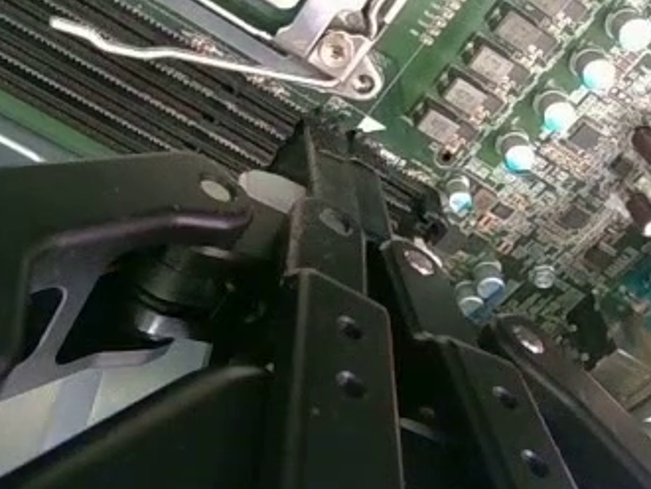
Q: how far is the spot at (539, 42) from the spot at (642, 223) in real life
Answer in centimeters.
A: about 6.0 cm
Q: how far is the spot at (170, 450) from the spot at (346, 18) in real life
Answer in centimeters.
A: about 14.1 cm
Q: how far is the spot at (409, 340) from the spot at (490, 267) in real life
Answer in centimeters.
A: about 13.7 cm
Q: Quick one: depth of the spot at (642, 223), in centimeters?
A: about 21.9 cm
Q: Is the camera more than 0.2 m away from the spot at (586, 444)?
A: no
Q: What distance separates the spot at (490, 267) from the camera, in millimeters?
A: about 238 mm
